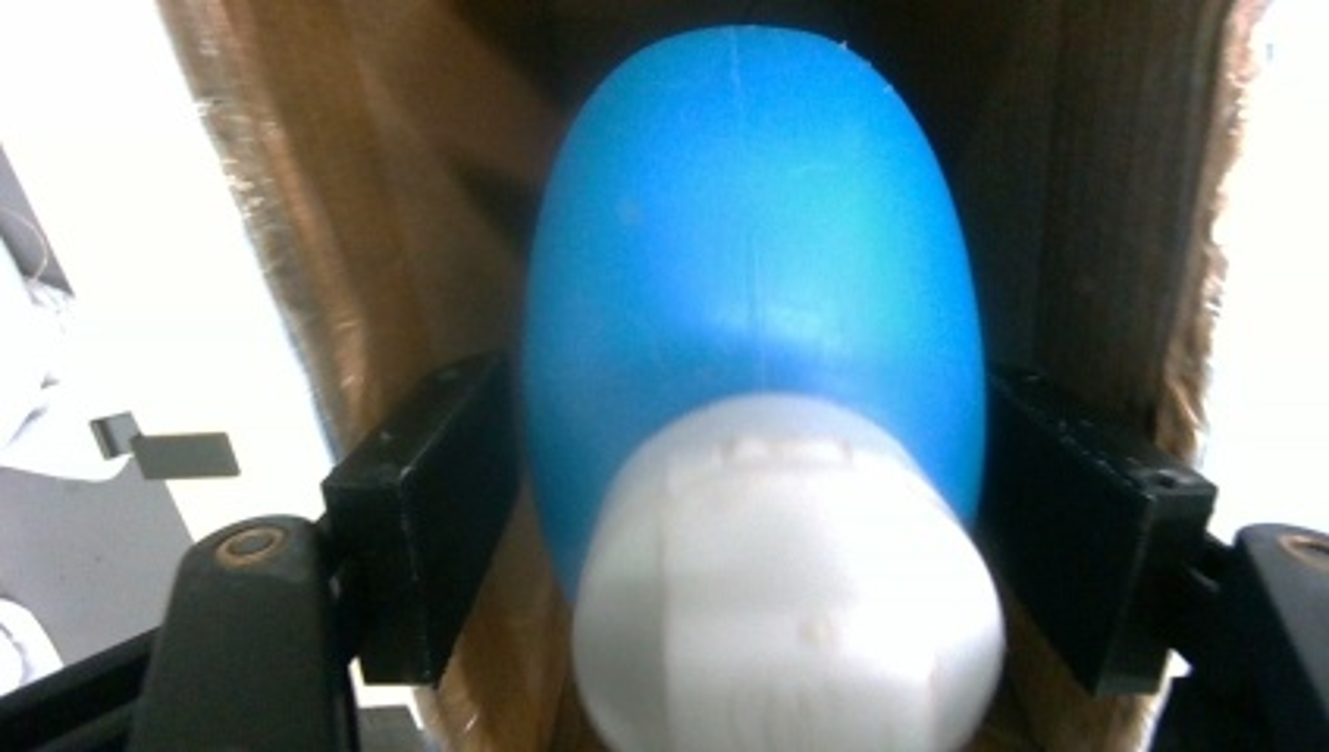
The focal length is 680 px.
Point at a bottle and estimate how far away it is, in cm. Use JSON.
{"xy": [753, 349], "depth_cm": 5.8}
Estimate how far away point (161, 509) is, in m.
1.092
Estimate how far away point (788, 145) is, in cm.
6.2
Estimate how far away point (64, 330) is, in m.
0.947
